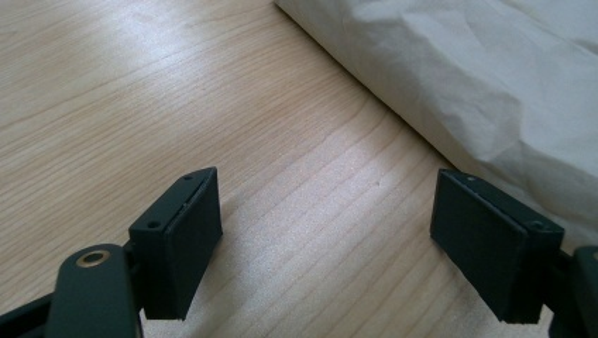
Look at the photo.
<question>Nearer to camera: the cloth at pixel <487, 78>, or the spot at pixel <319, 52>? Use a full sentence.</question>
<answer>Between the cloth at pixel <487, 78> and the spot at pixel <319, 52>, the one closer to the camera is the cloth at pixel <487, 78>.</answer>
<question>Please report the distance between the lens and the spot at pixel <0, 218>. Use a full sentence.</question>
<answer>Judging by eye, the spot at pixel <0, 218> is 105 millimetres from the camera.</answer>
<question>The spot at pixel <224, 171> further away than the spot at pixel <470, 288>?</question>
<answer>Yes</answer>
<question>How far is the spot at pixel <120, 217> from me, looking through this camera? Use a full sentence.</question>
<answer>Along the camera's viewing axis, the spot at pixel <120, 217> is 105 millimetres out.</answer>
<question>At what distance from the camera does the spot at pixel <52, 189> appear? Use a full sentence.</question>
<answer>The range from the camera to the spot at pixel <52, 189> is 110 millimetres.</answer>
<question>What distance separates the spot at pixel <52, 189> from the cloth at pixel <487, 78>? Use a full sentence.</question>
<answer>The spot at pixel <52, 189> and the cloth at pixel <487, 78> sit about 152 millimetres from each other.</answer>
